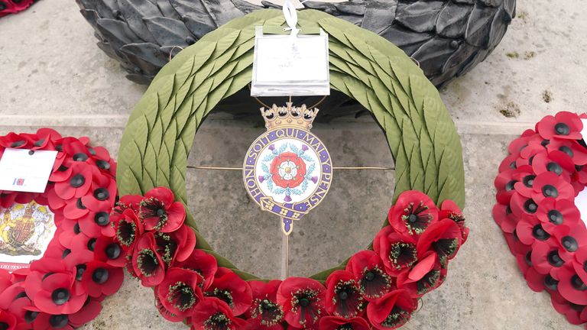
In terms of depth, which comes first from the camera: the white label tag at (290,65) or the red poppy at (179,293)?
The red poppy
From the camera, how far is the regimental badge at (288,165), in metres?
0.749 metres
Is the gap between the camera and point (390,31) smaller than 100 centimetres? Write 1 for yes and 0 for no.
1
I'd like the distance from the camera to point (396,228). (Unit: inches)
27.1 inches
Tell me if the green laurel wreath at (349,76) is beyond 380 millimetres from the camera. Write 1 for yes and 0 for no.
1
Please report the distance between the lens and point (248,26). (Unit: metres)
0.813 metres
